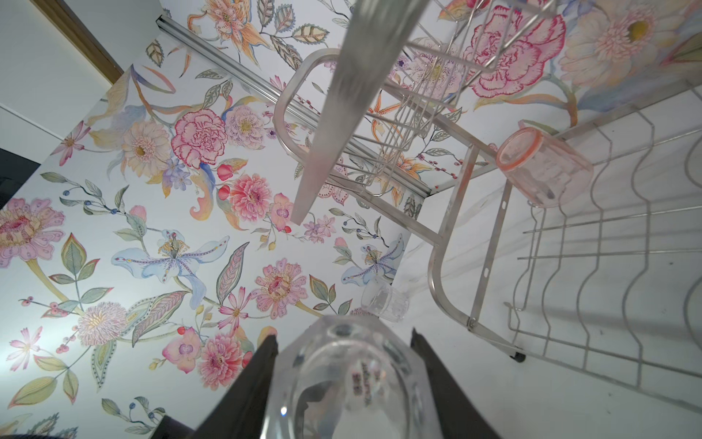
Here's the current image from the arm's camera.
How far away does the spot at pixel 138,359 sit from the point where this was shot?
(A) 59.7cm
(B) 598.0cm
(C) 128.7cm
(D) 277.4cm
(A) 59.7cm

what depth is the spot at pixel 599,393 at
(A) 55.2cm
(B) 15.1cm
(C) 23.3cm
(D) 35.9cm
(C) 23.3cm

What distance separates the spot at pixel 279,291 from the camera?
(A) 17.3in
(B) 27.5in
(B) 27.5in

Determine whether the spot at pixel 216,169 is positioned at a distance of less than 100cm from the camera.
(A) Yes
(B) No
(A) Yes

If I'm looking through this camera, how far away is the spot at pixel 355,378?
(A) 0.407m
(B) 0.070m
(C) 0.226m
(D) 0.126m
(B) 0.070m

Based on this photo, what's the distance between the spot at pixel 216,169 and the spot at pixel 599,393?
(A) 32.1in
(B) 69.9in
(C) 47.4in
(A) 32.1in

